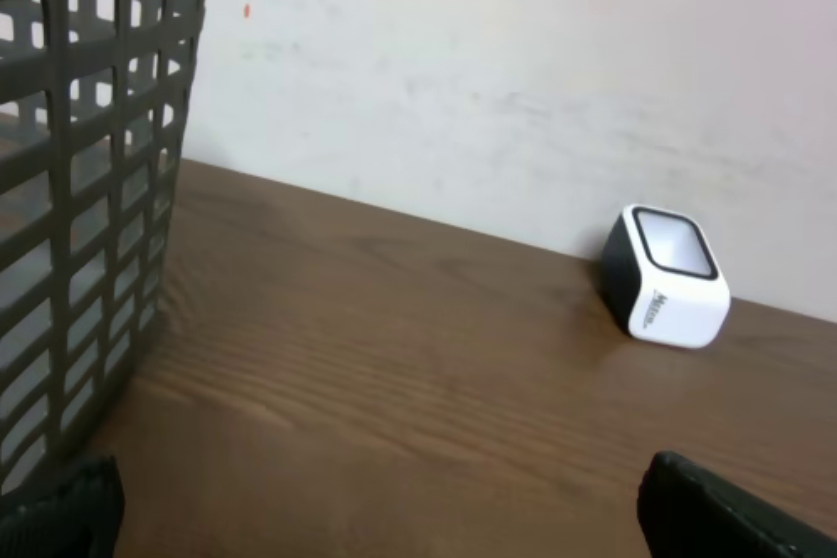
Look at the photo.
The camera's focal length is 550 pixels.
in gripper-cam coordinates, is the grey basket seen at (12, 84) an up move or a down move? Tell me briefly. The answer is up.
How far do I shift left or right to line up with the grey basket in mm? Tell me briefly. Estimate: 86mm to the left.
